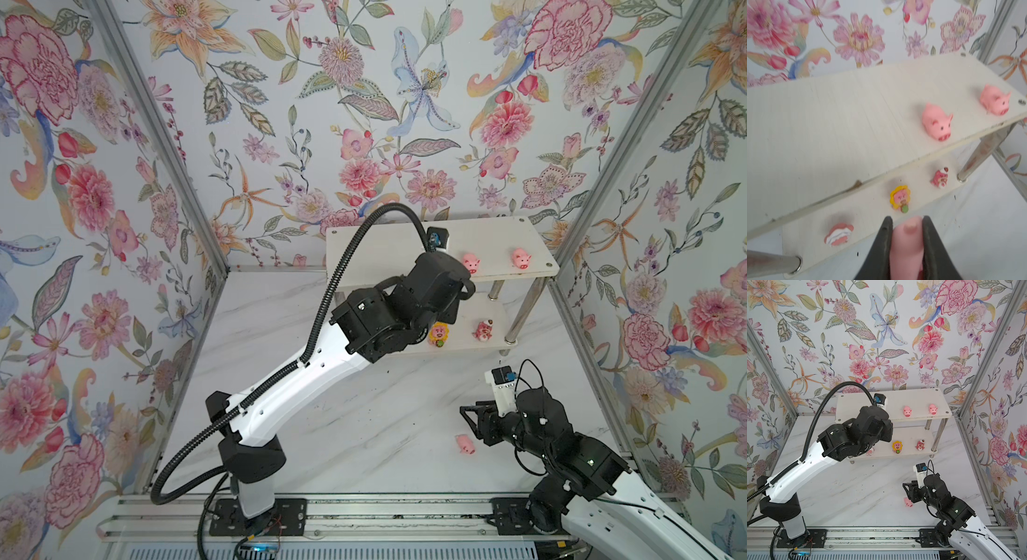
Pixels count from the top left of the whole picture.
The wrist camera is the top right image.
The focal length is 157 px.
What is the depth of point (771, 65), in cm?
43.5
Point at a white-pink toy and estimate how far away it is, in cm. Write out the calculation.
Position in the image: (839, 234)
Edge pixels: (831, 228), (847, 241)
Size in the image = sqrt((847 - 831)^2 + (241 - 228)^2) = 21 px
True size ≈ 4.2 cm
Distance = focal length * true size / size in the image = 157 * 4.2 / 21 = 31.4 cm
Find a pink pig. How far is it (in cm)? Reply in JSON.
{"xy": [905, 244], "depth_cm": 8.3}
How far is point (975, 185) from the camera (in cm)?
55.5
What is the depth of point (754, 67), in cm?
42.3
